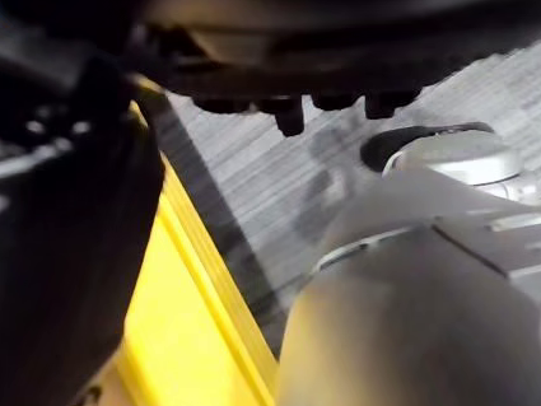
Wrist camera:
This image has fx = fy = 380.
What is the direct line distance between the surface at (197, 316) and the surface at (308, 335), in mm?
422 mm
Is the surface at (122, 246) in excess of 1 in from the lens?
yes
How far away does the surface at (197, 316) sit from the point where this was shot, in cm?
51.6 cm
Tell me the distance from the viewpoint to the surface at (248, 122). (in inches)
26.9 in
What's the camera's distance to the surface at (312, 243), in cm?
68.9 cm
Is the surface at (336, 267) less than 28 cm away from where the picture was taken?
yes
